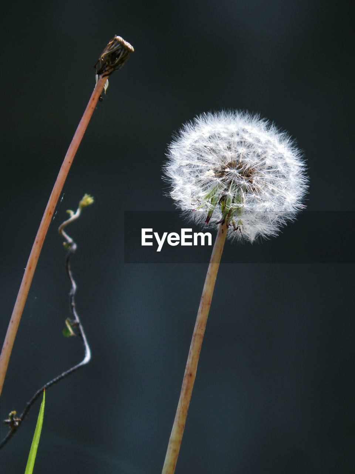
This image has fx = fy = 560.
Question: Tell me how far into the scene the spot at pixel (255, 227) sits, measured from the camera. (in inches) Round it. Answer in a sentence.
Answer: The spot at pixel (255, 227) lies at roughly 7 inches from the camera.

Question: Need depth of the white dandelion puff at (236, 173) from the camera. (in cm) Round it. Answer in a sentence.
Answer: The white dandelion puff at (236, 173) is at a depth of 16 centimetres.

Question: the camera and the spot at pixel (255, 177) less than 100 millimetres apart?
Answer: No.

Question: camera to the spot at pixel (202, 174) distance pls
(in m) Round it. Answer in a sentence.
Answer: The depth of the spot at pixel (202, 174) is 0.17 metres.

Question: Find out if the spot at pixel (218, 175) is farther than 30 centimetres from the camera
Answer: No.

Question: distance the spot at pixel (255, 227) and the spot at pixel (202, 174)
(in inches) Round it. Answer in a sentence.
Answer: The actual distance between the spot at pixel (255, 227) and the spot at pixel (202, 174) is close to 1 inch.

